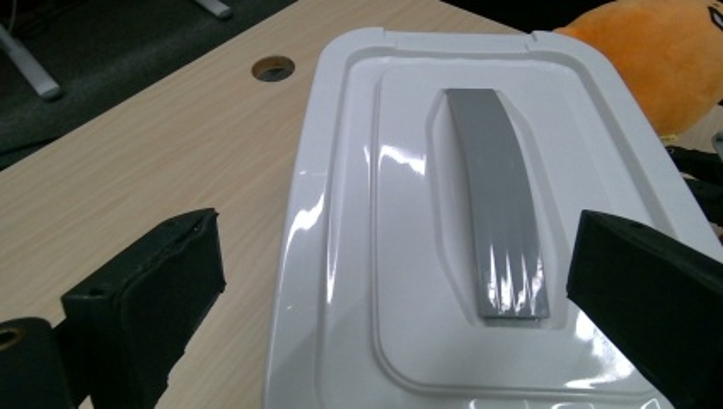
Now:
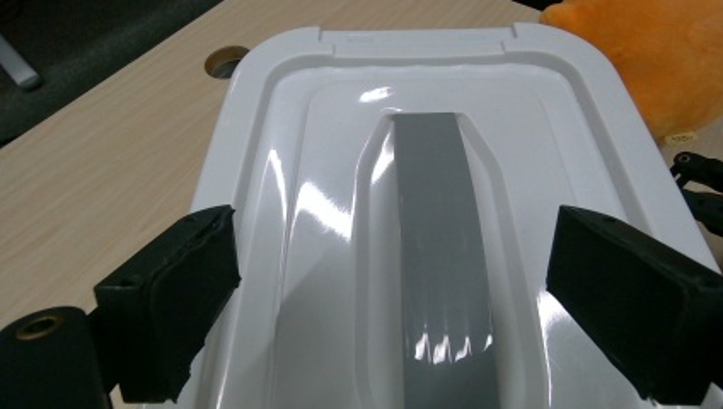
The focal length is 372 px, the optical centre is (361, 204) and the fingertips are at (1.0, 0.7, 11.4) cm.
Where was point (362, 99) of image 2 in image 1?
[421, 79]
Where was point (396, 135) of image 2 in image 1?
[450, 104]
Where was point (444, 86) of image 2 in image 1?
[483, 72]
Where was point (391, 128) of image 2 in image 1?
[445, 99]
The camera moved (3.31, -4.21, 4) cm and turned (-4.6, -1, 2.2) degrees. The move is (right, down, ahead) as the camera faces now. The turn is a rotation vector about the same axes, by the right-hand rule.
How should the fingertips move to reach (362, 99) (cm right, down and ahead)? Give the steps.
In image 1: (421, 79)
Lens distortion: small
Without the rotation = (421, 79) rotated by (4.6, 1, -2.2) degrees = (424, 42)
Disparity in x = 424 - 362 = 62 px
Pixels from centre = 424 - 361 = 63 px
Depth = (focal length · move right - pixels from centre · move ahead) / disparity = (372 · 3.31 - 63 · 4) / 62 = (1231.32 - 252) / 62 = 979.32 / 62 = 15.8 cm
Right of the camera = (x - centre x) · depth / focal length = (362 - 361) · 15.8 / 372 = 0.0 cm
Down from the camera = (y - centre y) · depth / focal length = (99 - 204) · 15.8 / 372 = -4.5 cm
From the fingertips = (right, down, depth) - fingertips = (0.0, -4.5, 15.8) - (1.0, 0.7, 11.4) = (-1.0, -5.2, 4.4) cm
If I closed now, would that point be between the fingertips? no
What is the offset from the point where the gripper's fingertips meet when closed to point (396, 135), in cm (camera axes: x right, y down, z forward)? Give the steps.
In image 1: (450, 104)
Lens distortion: small
Without the rotation = (450, 104) rotated by (4.6, 1, -2.2) degrees = (455, 67)
Disparity in y = 67 - 135 = -68 px
Pixels from centre = 67 - 204 = -137 px
Depth = (focal length · move down - pixels from centre · move ahead) / disparity = (372 · (-4.21) - (-137) · 4) / (-68) = (-1566.12 - (-548)) / (-68) = -1018.12 / (-68) = 15.0 cm
Right of the camera = (x - centre x) · depth / focal length = (396 - 361) · 15.0 / 372 = 1.4 cm
Down from the camera = (y - centre y) · depth / focal length = (135 - 204) · 15.0 / 372 = -2.8 cm
From the fingertips = (right, down, depth) - fingertips = (1.4, -2.8, 15.0) - (1.0, 0.7, 11.4) = (0.4, -3.5, 3.6) cm
If I closed now, would that point be between the fingertips? no
